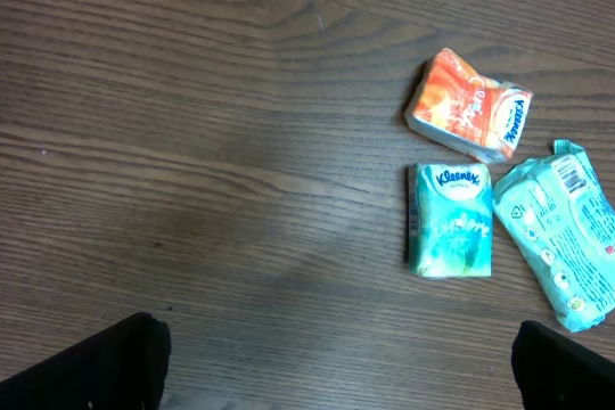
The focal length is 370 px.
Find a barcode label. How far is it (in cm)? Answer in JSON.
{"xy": [567, 166], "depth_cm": 25.3}
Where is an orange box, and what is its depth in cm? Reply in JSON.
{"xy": [468, 108], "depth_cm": 23.9}
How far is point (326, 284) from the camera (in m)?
0.260
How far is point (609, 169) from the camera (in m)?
0.284
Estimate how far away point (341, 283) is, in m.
0.261
